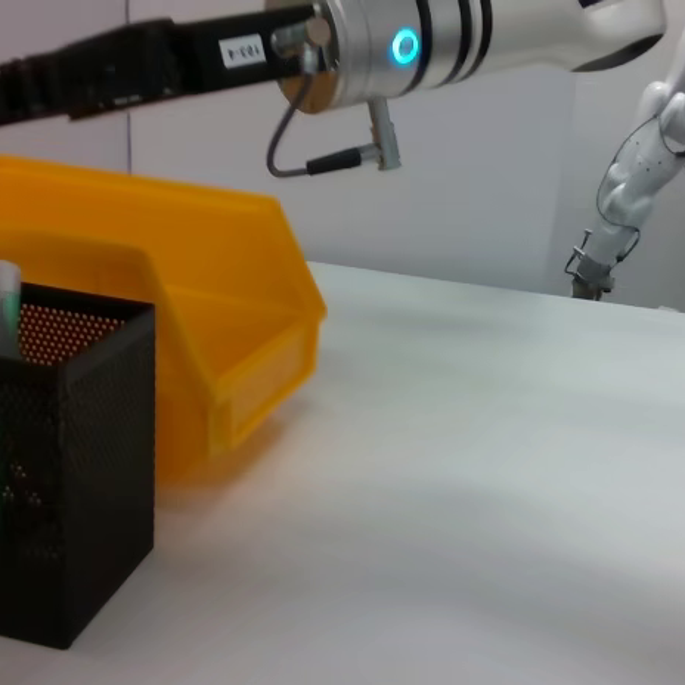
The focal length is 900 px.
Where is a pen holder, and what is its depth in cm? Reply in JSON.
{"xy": [28, 456], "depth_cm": 29.5}
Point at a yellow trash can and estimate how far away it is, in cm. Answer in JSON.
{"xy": [222, 266], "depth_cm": 51.0}
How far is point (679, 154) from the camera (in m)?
1.800
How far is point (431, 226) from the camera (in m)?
0.834
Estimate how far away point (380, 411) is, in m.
0.533
